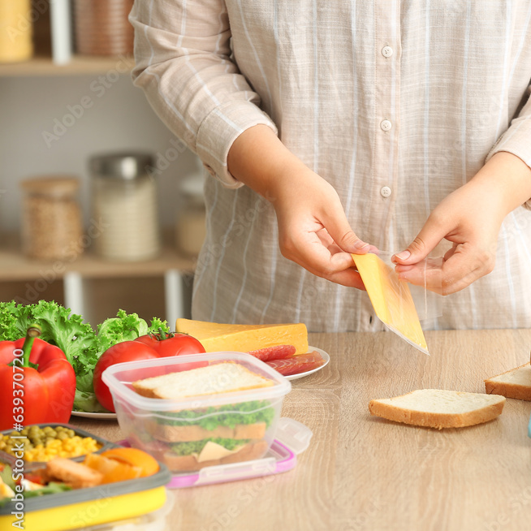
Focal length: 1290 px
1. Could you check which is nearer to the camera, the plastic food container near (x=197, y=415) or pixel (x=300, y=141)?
the plastic food container near (x=197, y=415)
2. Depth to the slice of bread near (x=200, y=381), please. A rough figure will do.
1028 mm
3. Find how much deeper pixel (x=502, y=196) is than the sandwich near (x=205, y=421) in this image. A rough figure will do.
295 mm
